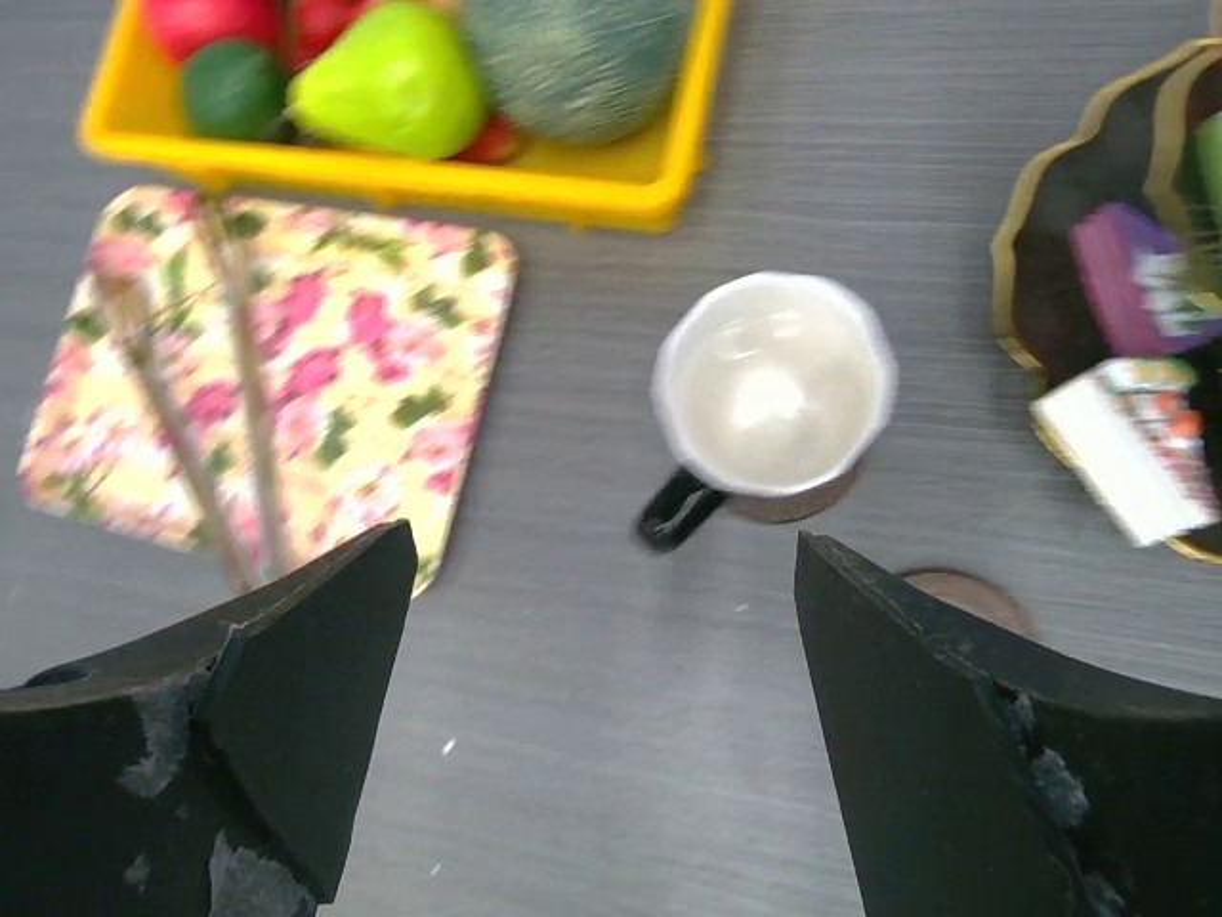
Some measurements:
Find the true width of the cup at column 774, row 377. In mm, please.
Roughly 81mm
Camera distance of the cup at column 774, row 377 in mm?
Roughly 300mm
